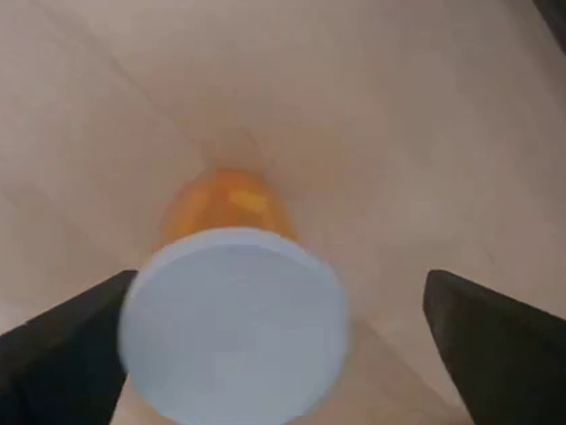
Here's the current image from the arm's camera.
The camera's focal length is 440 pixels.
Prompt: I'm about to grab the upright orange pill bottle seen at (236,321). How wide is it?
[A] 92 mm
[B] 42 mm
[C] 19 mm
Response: B

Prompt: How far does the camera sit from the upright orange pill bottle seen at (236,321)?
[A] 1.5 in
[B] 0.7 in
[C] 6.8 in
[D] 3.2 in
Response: D

